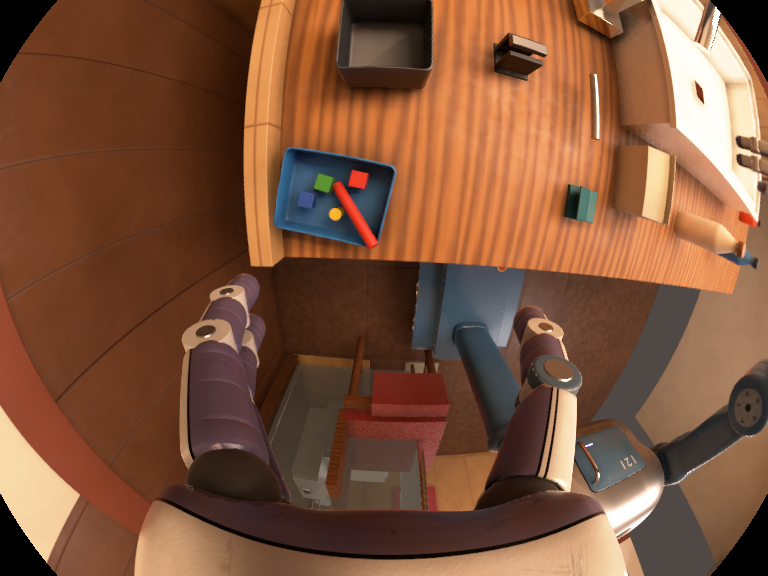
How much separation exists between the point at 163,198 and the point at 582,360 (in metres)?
2.572

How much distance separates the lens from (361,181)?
0.346m

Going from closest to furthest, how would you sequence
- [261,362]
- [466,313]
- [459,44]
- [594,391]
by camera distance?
1. [459,44]
2. [466,313]
3. [261,362]
4. [594,391]

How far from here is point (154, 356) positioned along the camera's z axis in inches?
20.34

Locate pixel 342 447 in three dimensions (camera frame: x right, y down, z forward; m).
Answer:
(-0.157, 0.602, 0.857)

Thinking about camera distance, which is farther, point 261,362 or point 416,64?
point 261,362

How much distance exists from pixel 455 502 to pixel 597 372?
1.630 m

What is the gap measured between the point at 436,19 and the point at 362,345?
1.412m

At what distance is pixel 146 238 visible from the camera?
48.2 cm

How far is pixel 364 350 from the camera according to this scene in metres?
1.557

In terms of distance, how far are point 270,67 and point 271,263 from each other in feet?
0.986

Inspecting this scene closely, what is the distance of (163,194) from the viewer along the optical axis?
52.1cm

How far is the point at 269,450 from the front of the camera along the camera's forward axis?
0.203 feet

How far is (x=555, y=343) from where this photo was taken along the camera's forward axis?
3.51 inches

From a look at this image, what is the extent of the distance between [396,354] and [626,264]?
4.360 feet

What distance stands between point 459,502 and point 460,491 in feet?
0.362

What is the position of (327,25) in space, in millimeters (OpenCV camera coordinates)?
(-90, -418, 261)

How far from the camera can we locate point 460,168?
359mm

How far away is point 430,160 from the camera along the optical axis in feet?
1.169

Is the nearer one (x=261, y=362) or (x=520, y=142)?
(x=520, y=142)

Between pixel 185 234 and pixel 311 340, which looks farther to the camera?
pixel 311 340

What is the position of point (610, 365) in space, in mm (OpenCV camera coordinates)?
(2006, 687, 1641)

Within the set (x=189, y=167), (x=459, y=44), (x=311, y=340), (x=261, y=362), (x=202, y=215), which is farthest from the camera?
(x=311, y=340)
